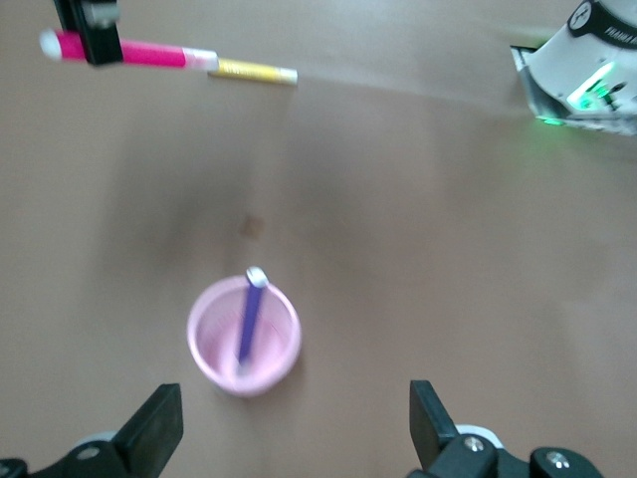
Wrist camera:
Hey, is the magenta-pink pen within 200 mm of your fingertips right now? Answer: no
